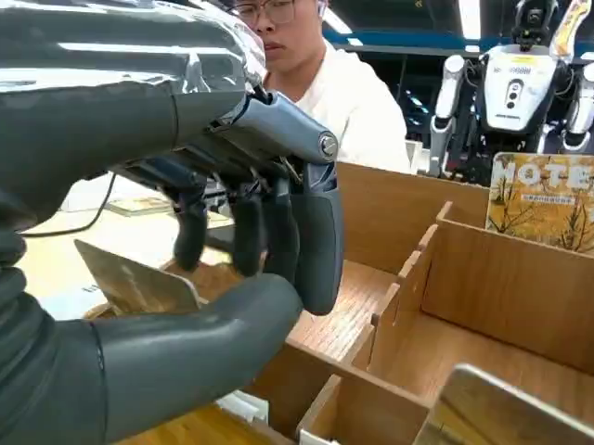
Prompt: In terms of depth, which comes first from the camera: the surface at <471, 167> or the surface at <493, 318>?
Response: I'd say the surface at <493, 318>.

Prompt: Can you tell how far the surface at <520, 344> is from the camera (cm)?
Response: 19.2 cm, roughly.

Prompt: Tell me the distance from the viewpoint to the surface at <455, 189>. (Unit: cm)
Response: About 22.1 cm from the camera.

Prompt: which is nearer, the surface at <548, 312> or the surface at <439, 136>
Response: The surface at <548, 312> is closest.

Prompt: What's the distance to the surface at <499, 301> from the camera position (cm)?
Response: It's about 19.2 cm away.

